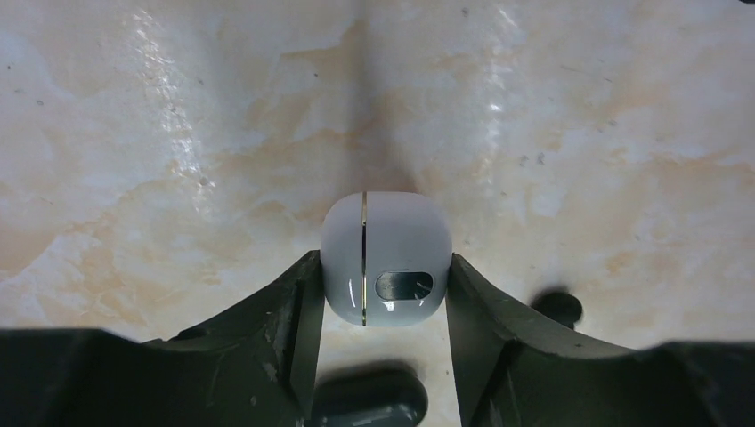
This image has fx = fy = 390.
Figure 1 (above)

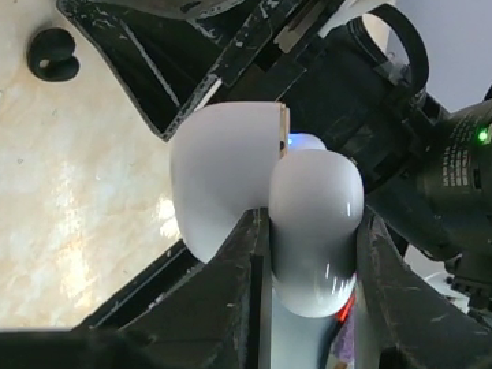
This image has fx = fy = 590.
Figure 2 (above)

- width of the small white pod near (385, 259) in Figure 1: 4.2 cm.
